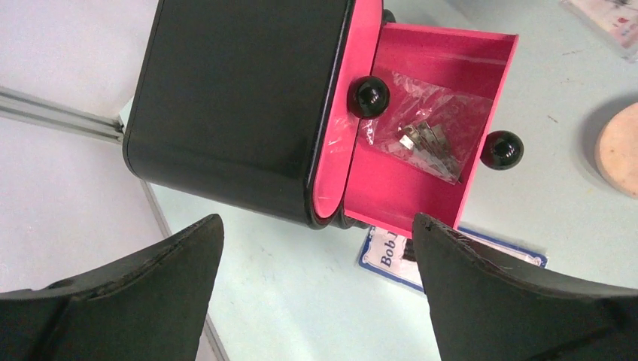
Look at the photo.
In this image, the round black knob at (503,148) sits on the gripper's right.
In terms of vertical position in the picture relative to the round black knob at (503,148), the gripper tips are further down.
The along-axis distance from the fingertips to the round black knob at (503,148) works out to 3.5 inches.
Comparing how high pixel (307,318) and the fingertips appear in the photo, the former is lower.
